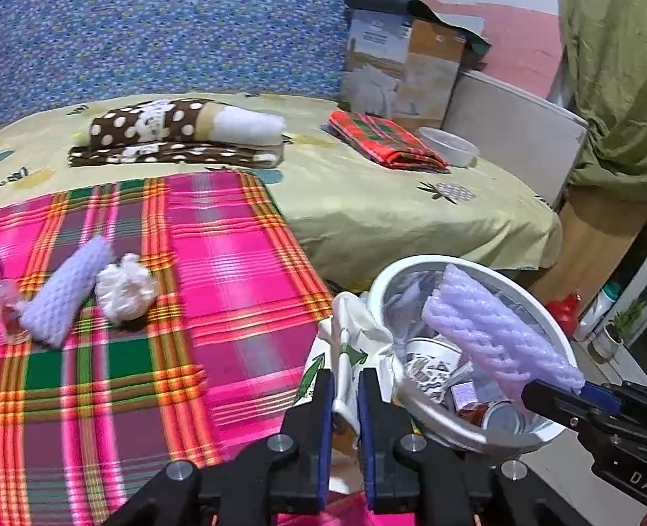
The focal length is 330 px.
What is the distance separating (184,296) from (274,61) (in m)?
1.31

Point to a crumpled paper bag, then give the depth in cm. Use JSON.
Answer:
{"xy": [349, 332], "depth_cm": 14.3}

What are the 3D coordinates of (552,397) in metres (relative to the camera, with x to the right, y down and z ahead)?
(0.120, 0.069, 0.133)

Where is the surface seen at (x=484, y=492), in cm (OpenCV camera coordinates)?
(3.6, 5.1, 5.5)

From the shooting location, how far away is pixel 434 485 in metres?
0.06

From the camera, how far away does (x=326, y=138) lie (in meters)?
0.95

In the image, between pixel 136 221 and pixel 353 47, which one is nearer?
pixel 136 221

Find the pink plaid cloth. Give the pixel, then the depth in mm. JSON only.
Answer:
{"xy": [82, 422], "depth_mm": 151}

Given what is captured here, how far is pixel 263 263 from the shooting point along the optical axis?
0.31 metres

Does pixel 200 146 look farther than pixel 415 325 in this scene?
Yes

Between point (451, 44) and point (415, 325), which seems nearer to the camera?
point (415, 325)

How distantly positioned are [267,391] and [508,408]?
230mm

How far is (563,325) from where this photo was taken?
0.84m

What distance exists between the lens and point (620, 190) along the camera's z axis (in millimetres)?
676

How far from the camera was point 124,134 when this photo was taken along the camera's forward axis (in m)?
0.59

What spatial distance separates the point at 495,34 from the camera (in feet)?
3.36

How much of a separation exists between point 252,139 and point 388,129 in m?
0.55

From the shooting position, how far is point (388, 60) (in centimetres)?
104.6
